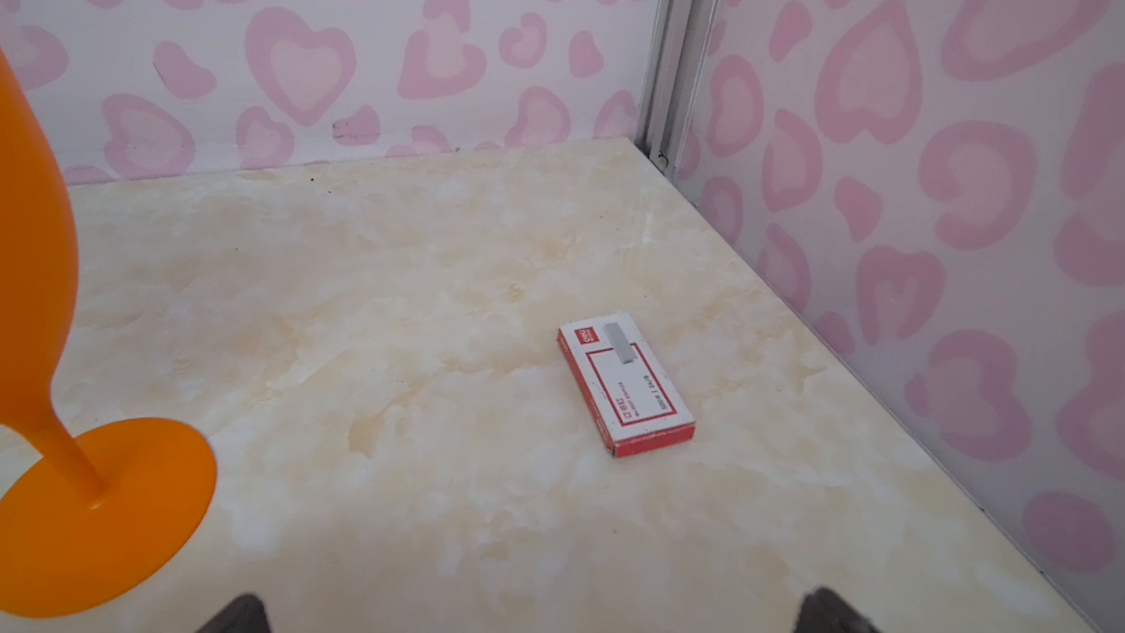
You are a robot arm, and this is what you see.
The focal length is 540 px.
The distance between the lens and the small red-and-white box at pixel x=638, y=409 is 0.237 m.
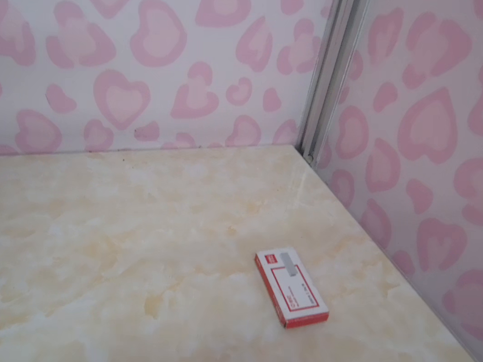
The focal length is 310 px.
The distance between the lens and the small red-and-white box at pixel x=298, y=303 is 0.252 m.
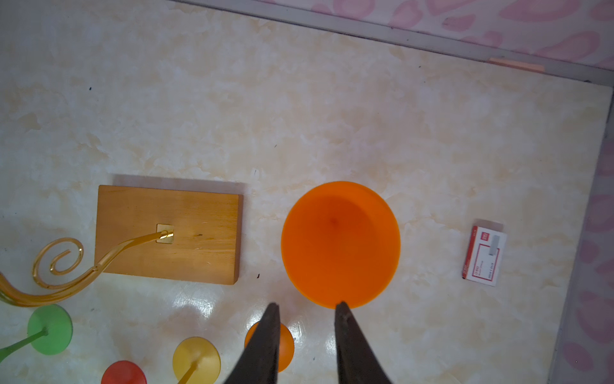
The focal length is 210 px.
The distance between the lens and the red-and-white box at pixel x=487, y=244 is 0.292 m.
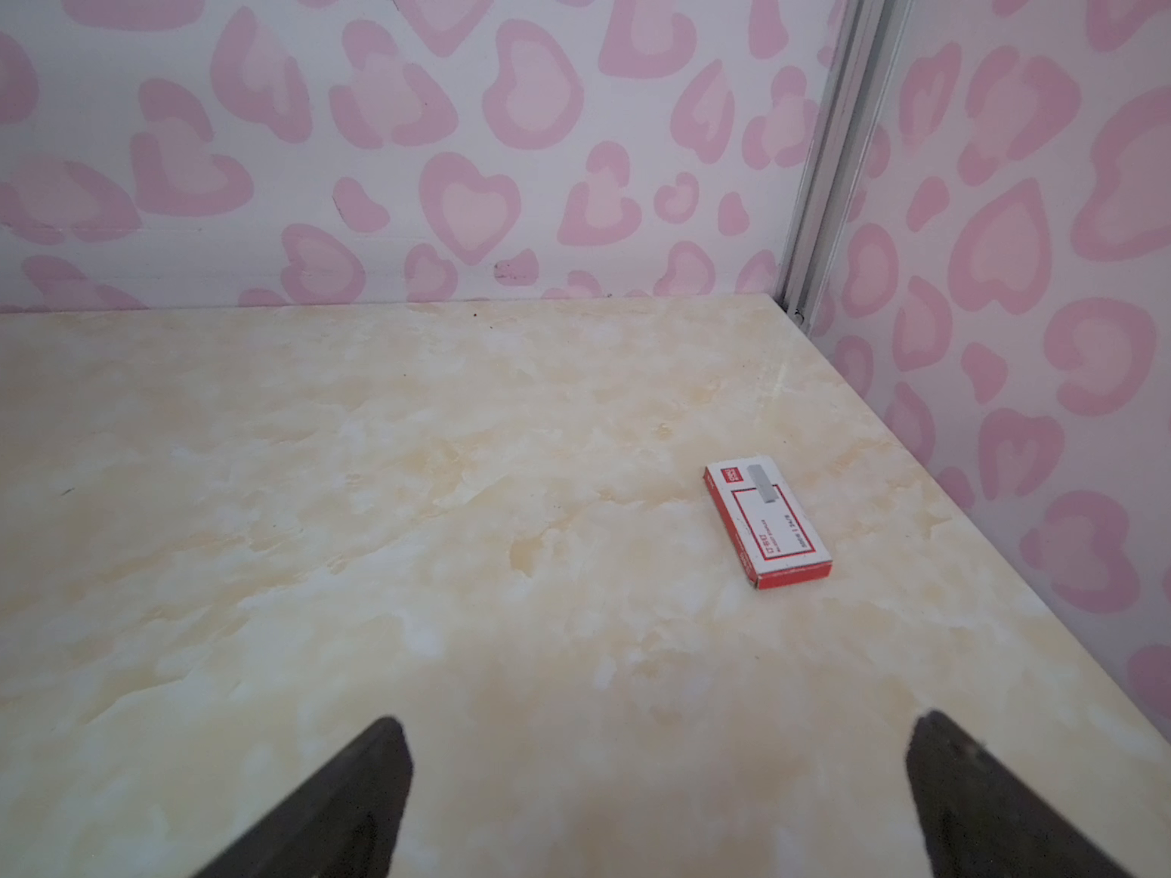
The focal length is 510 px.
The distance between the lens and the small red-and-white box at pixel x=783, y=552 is 0.239 m.
